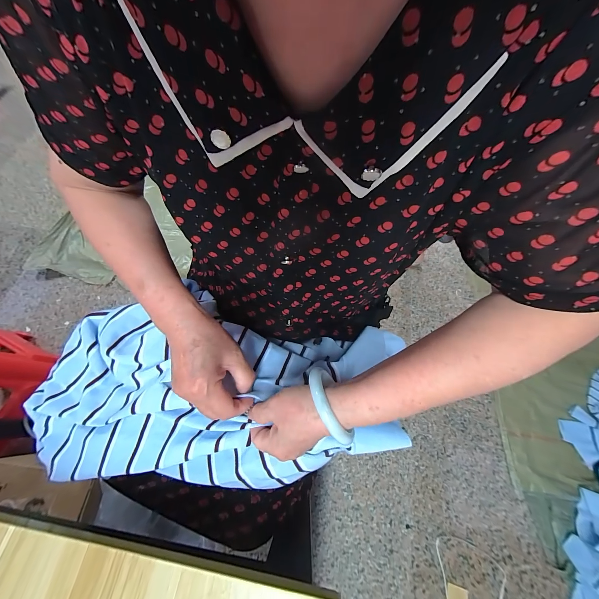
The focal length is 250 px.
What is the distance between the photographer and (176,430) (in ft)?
0.988

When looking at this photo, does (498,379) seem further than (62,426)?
No

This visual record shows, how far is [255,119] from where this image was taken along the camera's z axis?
14.4 cm

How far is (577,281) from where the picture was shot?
163mm

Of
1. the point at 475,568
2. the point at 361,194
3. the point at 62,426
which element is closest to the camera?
the point at 361,194

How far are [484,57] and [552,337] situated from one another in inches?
7.05

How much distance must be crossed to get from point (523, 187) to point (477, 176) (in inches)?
1.00

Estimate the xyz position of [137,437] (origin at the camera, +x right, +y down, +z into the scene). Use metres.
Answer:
(-0.193, 0.164, 0.300)

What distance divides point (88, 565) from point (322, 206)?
37.0 centimetres

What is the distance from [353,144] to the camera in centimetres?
14.3

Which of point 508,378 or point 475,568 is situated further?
point 475,568

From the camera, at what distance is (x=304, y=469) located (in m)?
0.296

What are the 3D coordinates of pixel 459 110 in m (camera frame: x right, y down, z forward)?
(0.082, -0.097, 0.128)

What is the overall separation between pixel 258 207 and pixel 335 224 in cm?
6.3

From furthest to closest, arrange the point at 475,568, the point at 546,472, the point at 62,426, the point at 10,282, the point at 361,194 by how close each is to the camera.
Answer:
the point at 10,282, the point at 546,472, the point at 475,568, the point at 62,426, the point at 361,194

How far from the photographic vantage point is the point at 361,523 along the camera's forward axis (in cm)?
79.2

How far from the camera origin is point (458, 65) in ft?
0.365

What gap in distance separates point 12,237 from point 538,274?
211.7cm

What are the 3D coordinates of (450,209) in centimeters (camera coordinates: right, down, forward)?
(11.3, -6.8, 18.8)

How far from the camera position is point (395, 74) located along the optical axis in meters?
0.116

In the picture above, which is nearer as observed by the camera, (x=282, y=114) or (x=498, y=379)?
(x=282, y=114)

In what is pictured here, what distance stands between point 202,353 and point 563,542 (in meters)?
1.207

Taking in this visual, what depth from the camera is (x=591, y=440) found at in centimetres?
83.3
